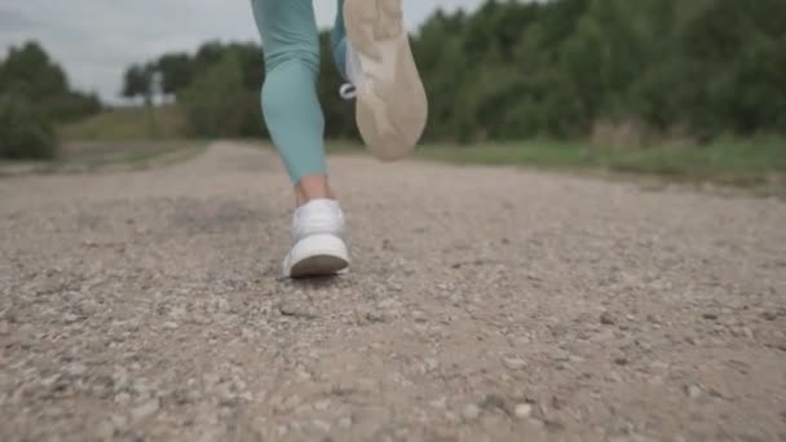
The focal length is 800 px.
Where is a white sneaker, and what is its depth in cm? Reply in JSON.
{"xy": [317, 241], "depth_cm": 117.7}
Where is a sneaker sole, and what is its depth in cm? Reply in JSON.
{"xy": [317, 257], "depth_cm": 117.8}
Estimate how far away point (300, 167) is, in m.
1.188
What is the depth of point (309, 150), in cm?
119.0
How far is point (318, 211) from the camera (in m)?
1.181
